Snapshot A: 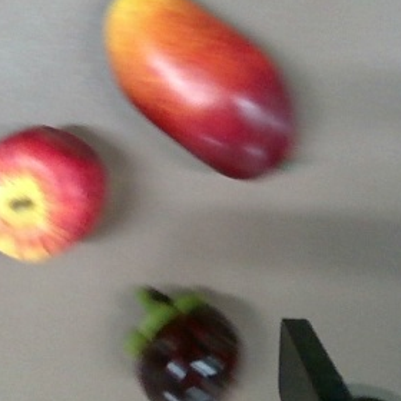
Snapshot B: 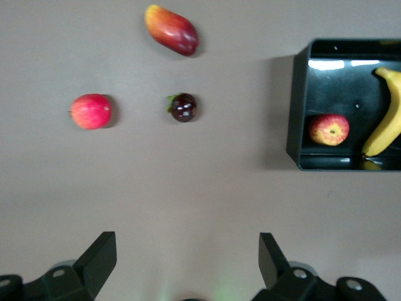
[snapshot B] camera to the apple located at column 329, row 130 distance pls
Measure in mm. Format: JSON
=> {"value_mm": 489}
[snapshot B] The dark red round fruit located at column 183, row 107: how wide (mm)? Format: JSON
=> {"value_mm": 59}
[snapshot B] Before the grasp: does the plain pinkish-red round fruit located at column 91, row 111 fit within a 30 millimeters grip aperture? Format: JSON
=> {"value": false}
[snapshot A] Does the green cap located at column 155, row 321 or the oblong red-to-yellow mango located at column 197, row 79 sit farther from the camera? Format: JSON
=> {"value": "green cap"}
